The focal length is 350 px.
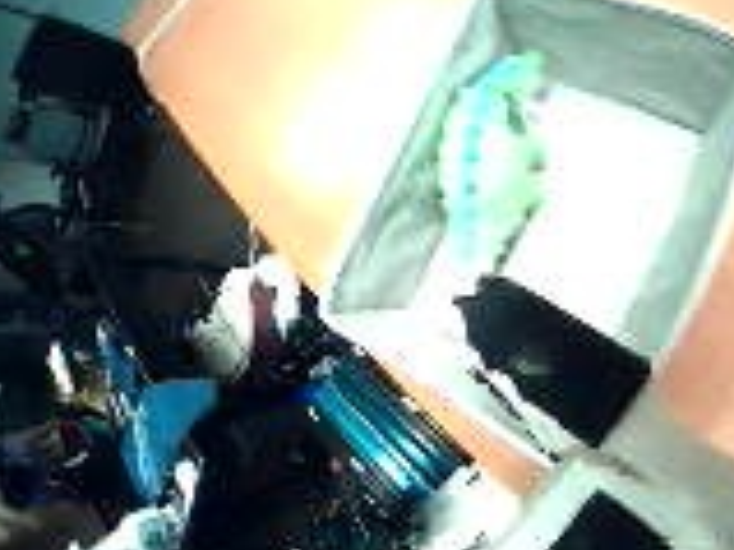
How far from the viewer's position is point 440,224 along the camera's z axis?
0.377 m

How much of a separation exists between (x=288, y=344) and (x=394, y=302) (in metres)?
0.941

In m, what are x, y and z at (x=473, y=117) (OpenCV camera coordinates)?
(0.081, -0.126, 0.253)

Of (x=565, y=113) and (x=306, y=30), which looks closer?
(x=565, y=113)

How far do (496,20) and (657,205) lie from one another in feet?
0.802

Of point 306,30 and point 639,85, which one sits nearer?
point 639,85

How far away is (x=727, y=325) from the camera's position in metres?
0.229

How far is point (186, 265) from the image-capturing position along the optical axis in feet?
3.938

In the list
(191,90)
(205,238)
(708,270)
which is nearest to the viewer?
(708,270)

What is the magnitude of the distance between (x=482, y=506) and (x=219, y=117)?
0.863 metres

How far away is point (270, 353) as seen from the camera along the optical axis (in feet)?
3.991

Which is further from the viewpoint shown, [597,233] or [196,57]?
[196,57]

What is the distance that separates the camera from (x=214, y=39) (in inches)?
31.47

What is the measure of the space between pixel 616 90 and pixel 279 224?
498 mm

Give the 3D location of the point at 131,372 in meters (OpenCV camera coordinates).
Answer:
(-0.476, 0.184, 0.609)

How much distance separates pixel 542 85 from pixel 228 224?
202.0 cm

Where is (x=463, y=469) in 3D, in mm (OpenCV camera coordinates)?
(122, 253, 399)

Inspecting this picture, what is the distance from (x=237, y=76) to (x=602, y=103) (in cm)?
71.1

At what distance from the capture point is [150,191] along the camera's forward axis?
2.788 metres

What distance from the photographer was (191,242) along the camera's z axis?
7.507ft

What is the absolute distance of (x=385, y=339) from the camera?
28.1 centimetres

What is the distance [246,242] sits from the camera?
1962 mm

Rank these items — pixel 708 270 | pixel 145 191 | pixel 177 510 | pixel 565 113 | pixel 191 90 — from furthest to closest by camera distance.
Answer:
pixel 145 191
pixel 191 90
pixel 177 510
pixel 565 113
pixel 708 270
